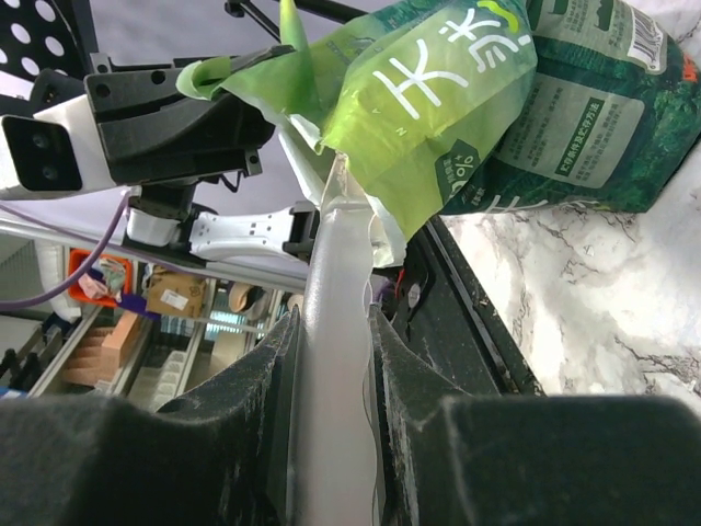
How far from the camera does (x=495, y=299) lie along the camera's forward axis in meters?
0.347

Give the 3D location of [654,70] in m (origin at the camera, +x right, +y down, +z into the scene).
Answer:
(0.147, -0.095, 0.207)

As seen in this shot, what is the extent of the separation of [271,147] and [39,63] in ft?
1.129

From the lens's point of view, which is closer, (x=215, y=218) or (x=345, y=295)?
(x=345, y=295)

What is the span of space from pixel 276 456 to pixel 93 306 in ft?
9.624

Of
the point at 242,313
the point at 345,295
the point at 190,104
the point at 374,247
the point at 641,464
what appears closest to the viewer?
the point at 641,464

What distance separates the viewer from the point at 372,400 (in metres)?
0.106

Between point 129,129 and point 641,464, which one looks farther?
point 129,129

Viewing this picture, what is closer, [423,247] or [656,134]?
[656,134]

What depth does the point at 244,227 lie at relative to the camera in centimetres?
56.8

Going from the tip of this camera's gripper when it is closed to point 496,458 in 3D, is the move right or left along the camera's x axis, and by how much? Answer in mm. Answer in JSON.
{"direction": "right", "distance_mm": 16}

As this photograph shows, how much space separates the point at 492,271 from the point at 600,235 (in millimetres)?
116

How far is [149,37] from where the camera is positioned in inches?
25.95

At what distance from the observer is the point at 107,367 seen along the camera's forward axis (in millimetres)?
2274

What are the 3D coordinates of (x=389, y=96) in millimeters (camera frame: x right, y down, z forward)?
(14, -66, 169)

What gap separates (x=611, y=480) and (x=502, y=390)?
31.0 cm

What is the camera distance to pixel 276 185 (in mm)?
808

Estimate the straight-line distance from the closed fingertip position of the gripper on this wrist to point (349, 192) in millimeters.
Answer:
49

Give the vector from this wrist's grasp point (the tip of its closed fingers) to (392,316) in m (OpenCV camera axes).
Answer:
(0.057, 0.046, 0.412)

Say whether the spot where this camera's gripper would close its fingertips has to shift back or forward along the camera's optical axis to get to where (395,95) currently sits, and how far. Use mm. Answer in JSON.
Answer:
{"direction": "forward", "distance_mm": 20}

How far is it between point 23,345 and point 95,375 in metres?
0.545

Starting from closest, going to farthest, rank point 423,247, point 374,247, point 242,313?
point 374,247, point 423,247, point 242,313

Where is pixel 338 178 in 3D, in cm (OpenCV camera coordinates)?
(-0.6, -3.3, 16.5)

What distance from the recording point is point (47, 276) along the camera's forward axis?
240.7cm

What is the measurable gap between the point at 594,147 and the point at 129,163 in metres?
0.263

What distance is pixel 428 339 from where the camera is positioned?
1.469ft

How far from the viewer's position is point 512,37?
181 mm
